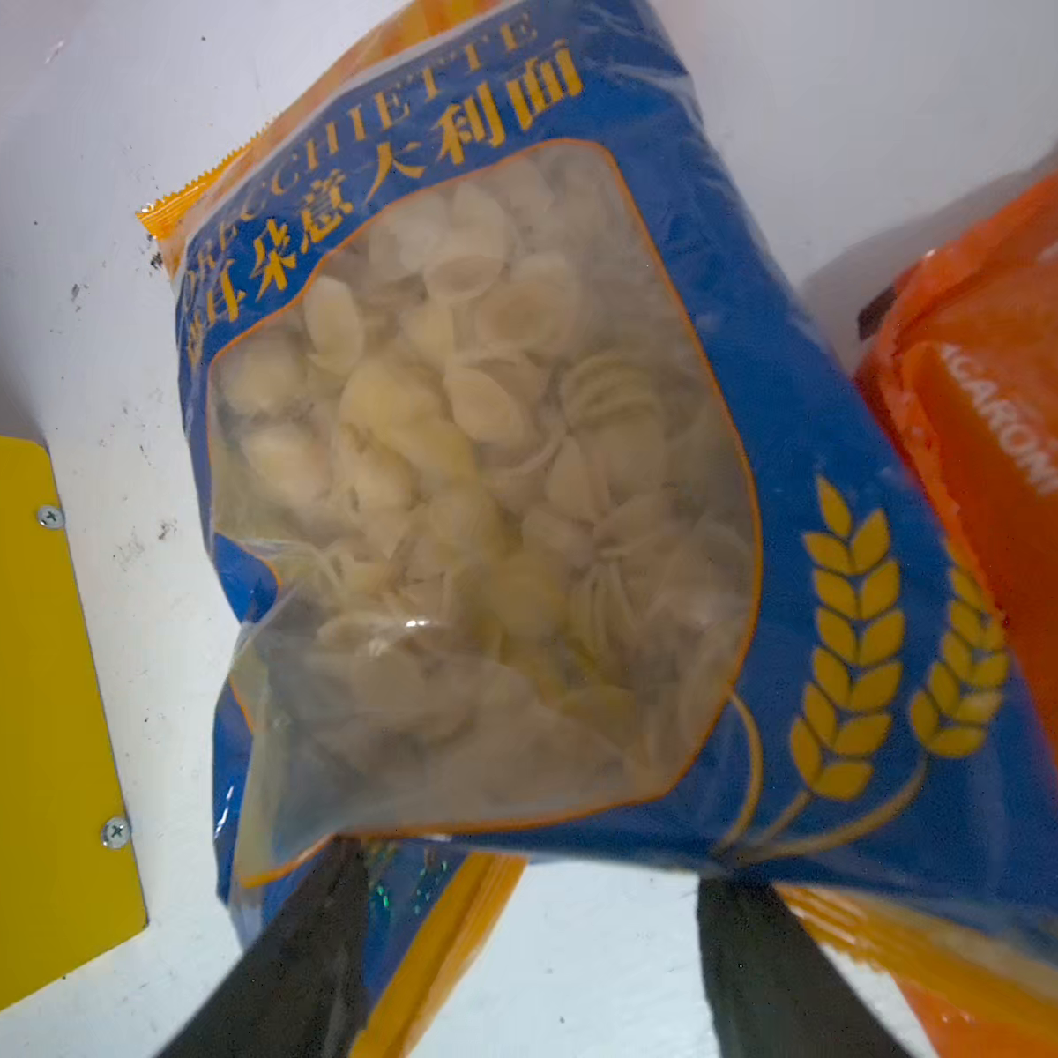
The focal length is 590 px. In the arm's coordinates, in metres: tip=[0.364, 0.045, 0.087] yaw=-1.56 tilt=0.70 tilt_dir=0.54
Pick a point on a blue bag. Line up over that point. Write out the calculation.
Blue bag: at (478, 474)
Where the gripper would land: (526, 859)
Gap right in the image ≈ -0.012 m
Gap up in the image ≈ 0.060 m
Image right, in the arm's axes = (cos(yaw), sin(yaw)) = (cos(-1.56), sin(-1.56)) = (0.011, -1.000)
Image up, in the arm's axes = (-sin(yaw), cos(yaw)) = (1.000, 0.011)
Move = gap right · image right + gap up · image up = -0.012 · (0.011, -1.000) + 0.060 · (1.000, 0.011) = (0.060, 0.013) m
Goal = tip + move = (0.364, 0.045) + (0.060, 0.013) = (0.424, 0.058) m
Distance to move = √(0.060² + 0.013²) = 0.061 m
Lined up already (within 0.02 m)? 0.061 ≥ 0.02, so no
